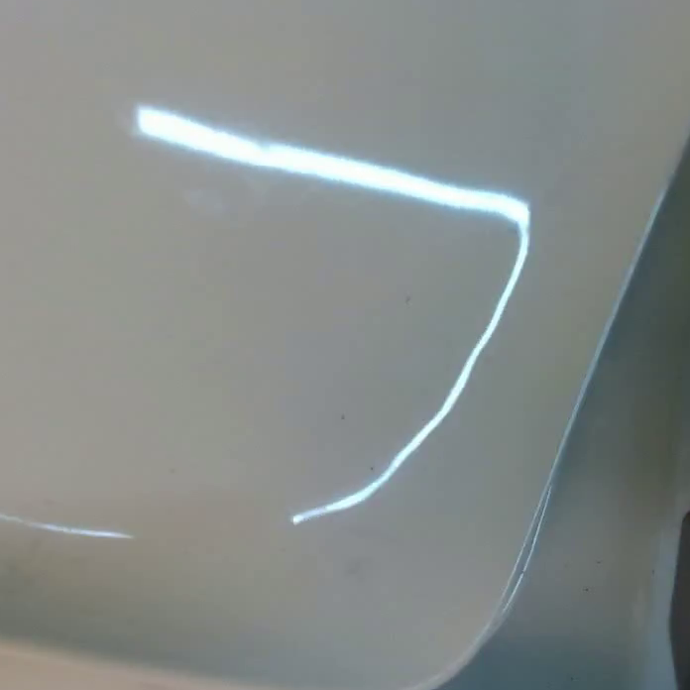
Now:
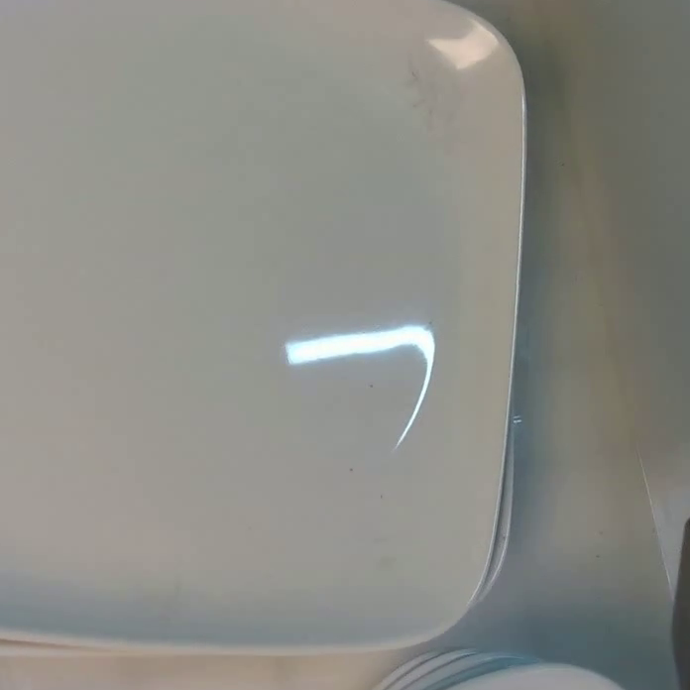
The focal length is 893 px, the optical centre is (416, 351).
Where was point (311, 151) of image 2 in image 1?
out of view
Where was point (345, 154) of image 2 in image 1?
out of view
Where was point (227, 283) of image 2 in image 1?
[222, 68]
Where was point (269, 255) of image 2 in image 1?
[299, 46]
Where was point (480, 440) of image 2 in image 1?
[523, 426]
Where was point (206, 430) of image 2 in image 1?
[126, 298]
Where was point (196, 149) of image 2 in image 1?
out of view
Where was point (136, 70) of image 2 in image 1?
out of view
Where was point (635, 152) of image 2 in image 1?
out of view
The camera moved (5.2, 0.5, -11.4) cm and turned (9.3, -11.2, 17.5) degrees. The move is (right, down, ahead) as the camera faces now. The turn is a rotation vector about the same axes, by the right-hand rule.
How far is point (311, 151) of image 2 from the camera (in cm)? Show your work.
Same point in image 1: out of view, so can't triangulate
Estimated depth ~ 32.8 cm
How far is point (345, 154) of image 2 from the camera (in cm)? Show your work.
Same point in image 1: out of view, so can't triangulate
Estimated depth ~ 32.9 cm
